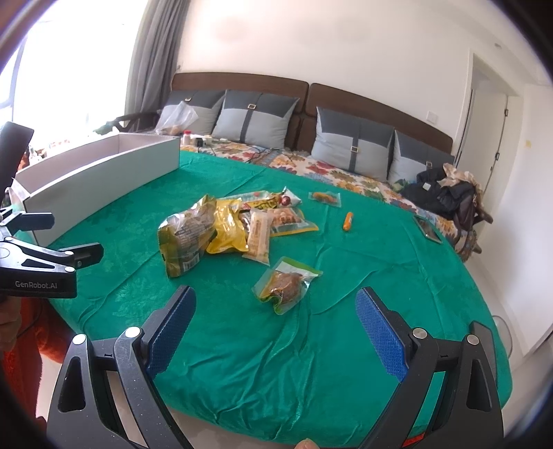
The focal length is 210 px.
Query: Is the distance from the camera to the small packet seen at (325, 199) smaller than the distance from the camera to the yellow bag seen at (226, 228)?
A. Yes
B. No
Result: B.
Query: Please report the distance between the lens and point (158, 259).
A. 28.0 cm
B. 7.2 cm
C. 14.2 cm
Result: A.
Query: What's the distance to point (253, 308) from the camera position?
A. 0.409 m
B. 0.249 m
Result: B.
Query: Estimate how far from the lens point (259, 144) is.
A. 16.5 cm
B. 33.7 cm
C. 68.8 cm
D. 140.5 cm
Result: D.
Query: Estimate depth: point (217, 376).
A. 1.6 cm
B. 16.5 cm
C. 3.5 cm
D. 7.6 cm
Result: B.
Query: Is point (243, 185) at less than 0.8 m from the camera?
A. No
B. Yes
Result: B.
